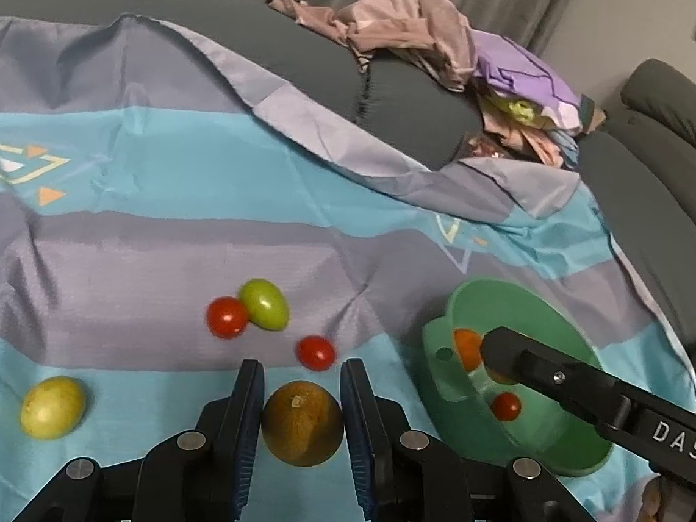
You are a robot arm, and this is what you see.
Prompt: How far from the larger yellow fruit at <301, 418> is the green fruit at <261, 296>?
Response: 7.2 inches

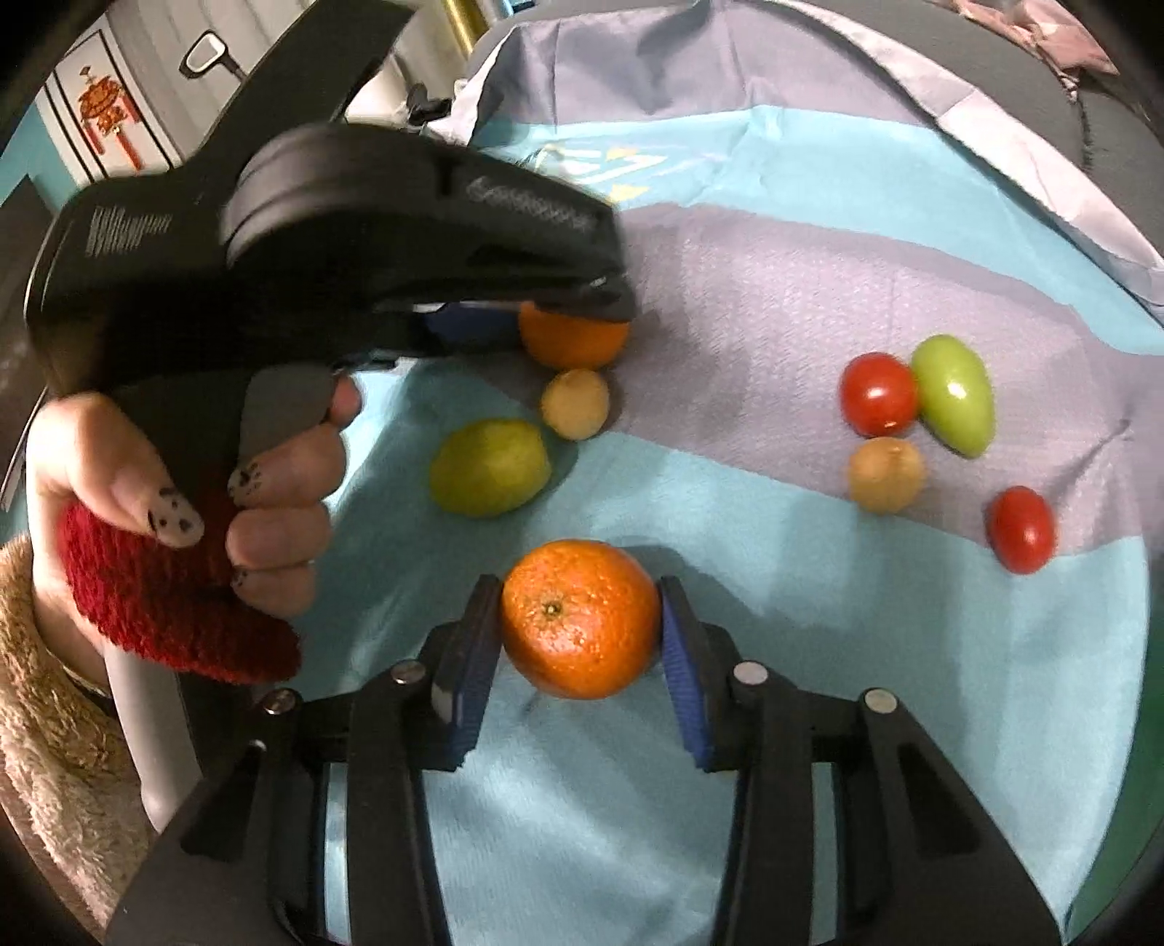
Prompt: How far from the tomato at <879, 388> is the larger yellow fruit at <491, 464>?
Response: 5.3 inches

